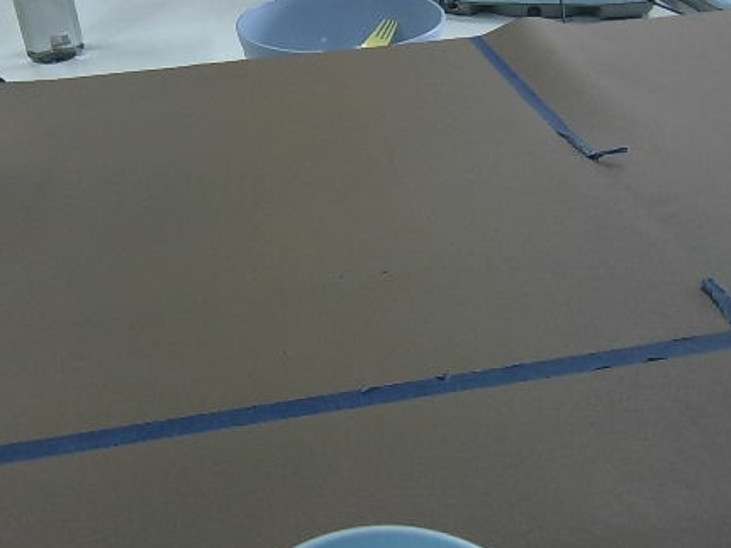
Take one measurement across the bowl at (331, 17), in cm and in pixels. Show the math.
True span ~ 19.6 cm
Opposite edges: (236, 28), (442, 10)
Span in pixels = sqrt((442 - 236)**2 + (28 - 10)**2) = 207 px
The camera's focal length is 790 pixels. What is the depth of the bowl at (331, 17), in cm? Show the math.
Distance from the camera = focal length * true span / span in pixels = 790 * 19.6 / 207 = 74.8 cm
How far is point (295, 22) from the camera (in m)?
0.801
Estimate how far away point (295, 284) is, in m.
0.382
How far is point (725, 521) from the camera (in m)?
0.260
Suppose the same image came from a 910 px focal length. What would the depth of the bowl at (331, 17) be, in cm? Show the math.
Distance from the camera = focal length * true span / span in pixels = 910 * 19.6 / 207 = 86.2 cm
